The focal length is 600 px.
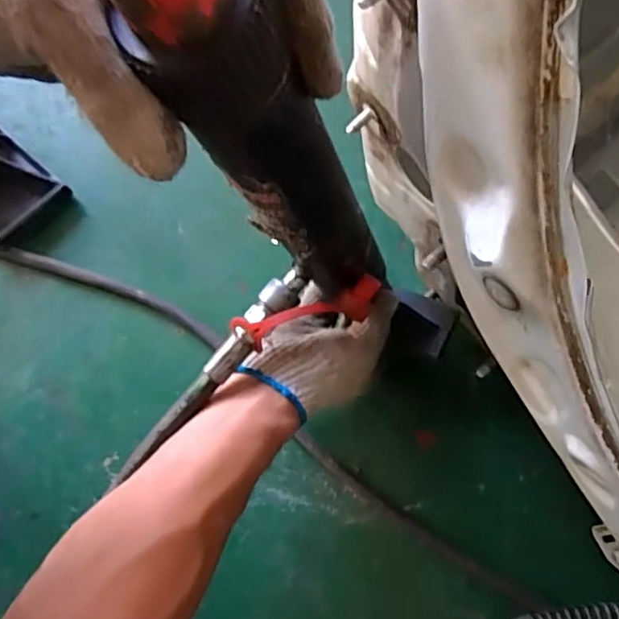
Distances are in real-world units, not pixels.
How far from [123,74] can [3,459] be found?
0.424 meters

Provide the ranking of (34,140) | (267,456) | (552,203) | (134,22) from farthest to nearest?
(34,140) → (267,456) → (134,22) → (552,203)

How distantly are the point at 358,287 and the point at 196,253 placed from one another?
0.775ft

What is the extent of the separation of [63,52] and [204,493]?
232 mm

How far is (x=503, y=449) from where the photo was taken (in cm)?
52.3

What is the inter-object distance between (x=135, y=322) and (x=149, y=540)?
0.276 metres

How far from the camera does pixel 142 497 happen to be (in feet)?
1.171

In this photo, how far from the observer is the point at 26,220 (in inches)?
23.81

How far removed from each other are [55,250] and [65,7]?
1.342 ft

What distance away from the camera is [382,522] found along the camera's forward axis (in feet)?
1.637

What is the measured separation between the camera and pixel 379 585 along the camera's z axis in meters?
0.478

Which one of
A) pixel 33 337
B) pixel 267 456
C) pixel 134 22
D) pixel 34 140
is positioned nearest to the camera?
pixel 134 22

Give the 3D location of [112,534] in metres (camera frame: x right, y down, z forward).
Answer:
(-0.112, 0.131, 0.342)

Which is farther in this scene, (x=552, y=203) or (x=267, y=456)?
(x=267, y=456)

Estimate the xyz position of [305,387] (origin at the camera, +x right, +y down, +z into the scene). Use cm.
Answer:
(-0.2, 5.7, 41.7)

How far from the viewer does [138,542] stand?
334 mm

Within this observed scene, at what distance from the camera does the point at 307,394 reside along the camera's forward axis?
41.7cm

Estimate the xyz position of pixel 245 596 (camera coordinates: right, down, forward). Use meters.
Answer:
(-0.054, 0.242, 0.481)

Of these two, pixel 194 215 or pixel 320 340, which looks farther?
pixel 194 215

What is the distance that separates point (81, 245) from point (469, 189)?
18.19 inches

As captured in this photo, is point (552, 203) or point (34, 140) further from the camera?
point (34, 140)

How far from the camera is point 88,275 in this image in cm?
59.0

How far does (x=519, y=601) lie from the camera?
447 millimetres
